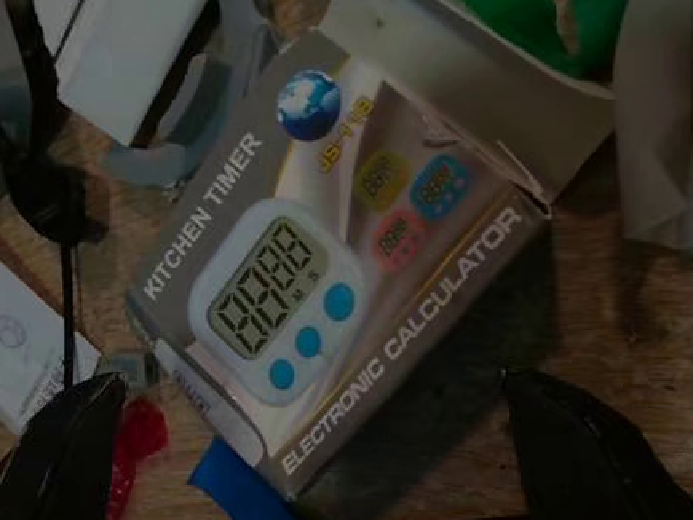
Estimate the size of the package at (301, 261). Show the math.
Physical span ~ 7.5 cm
Edge pixels: (187, 390), (435, 112)
Apparent span = sqrt((435 - 187)**2 + (390 - 112)**2) = 373 px
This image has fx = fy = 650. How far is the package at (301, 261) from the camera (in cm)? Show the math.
Depth = focal length * physical span / apparent span = 650 * 7.5 / 373 = 13.1 cm
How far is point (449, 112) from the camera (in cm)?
13.1
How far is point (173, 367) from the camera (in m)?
0.14
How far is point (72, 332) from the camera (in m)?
0.21
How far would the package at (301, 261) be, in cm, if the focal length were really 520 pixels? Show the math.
Depth = focal length * physical span / apparent span = 520 * 7.5 / 373 = 10.5 cm
